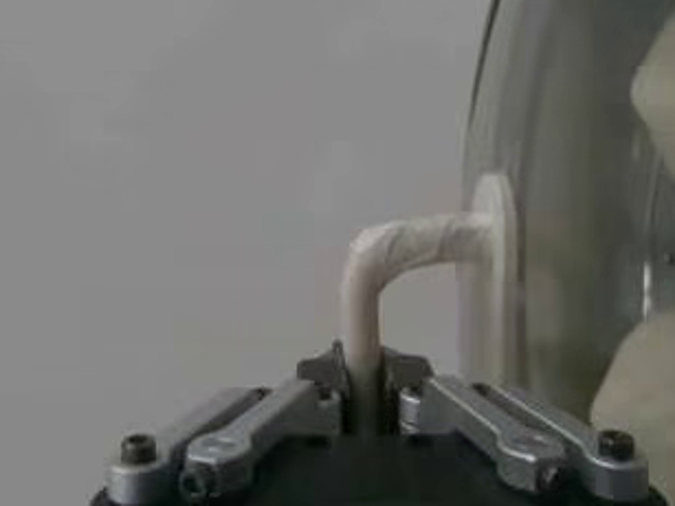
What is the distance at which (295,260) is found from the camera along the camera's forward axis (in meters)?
0.51

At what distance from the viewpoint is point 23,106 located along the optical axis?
1.645ft

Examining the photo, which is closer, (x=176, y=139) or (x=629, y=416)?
(x=629, y=416)

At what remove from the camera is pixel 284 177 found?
512mm

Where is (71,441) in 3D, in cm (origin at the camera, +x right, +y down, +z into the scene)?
(-17.8, 12.5, 48.8)

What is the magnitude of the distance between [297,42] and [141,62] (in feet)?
0.38

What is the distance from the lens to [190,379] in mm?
498

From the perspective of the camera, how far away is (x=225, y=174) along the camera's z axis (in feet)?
1.67

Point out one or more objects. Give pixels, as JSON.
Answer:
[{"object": "clear glass lid", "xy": [579, 141]}]

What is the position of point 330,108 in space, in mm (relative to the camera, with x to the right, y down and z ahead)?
(-5, -104, 518)

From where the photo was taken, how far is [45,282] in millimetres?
493

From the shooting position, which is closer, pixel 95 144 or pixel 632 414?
pixel 632 414

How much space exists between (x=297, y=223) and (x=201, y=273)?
0.249 feet

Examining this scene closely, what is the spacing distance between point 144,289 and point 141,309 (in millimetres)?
14

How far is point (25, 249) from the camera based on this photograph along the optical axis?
493 millimetres

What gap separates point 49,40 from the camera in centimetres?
50.7

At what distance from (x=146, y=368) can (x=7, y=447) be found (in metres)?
0.10

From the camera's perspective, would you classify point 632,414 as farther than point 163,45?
No
